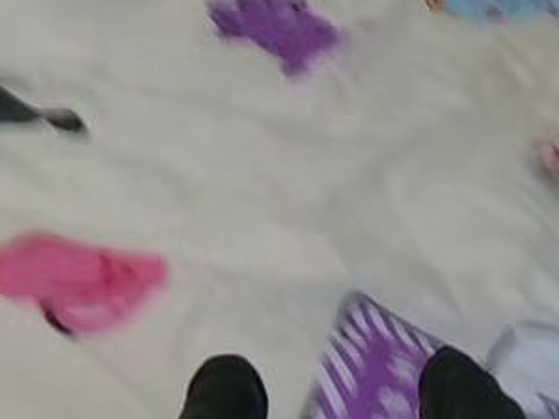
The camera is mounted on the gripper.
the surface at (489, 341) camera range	298 mm
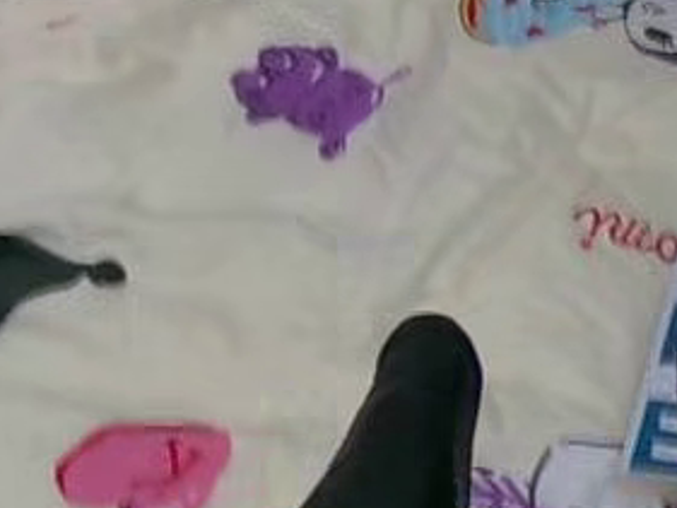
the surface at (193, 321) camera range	521 mm
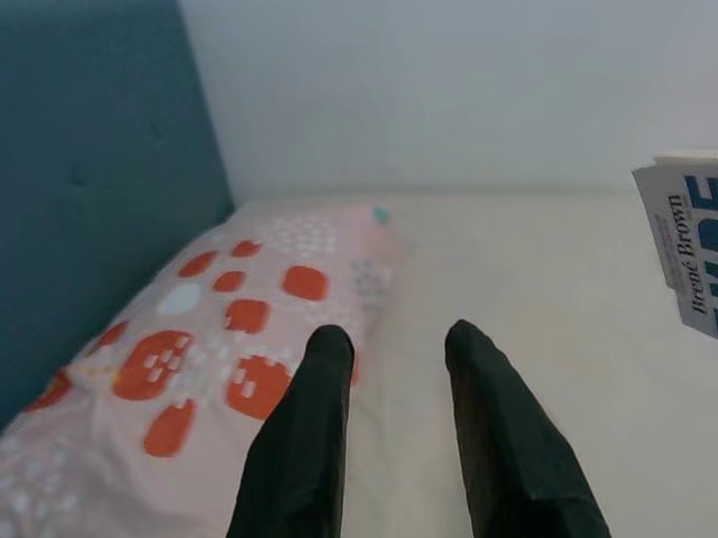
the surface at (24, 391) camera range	511 mm
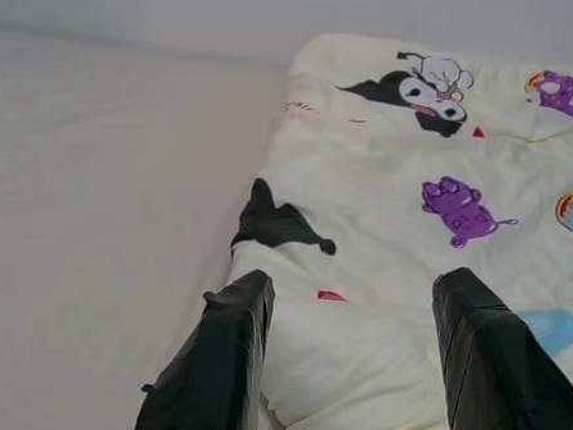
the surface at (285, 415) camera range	386 mm
